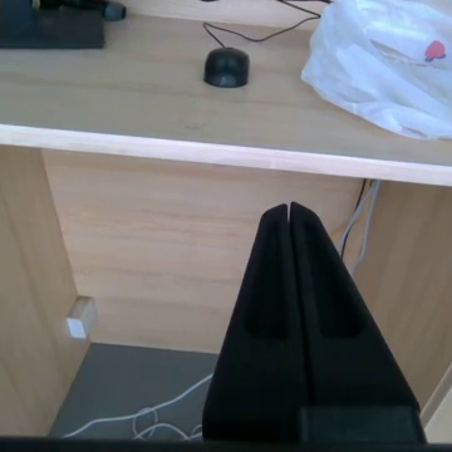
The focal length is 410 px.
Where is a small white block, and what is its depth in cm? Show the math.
Position in the image: (83, 318)
Endpoints: (73, 338), (88, 297)
Apparent size = sqrt((88 - 73)^2 + (338 - 297)^2) = 44 px
True size ≈ 12.2 cm
Depth = focal length * true size / apparent size = 410 * 12.2 / 44 = 113.7 cm
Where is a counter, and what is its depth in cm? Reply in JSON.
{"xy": [109, 112], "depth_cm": 38.4}
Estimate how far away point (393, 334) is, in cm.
71.8
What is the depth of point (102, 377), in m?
1.204
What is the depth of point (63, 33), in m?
0.561
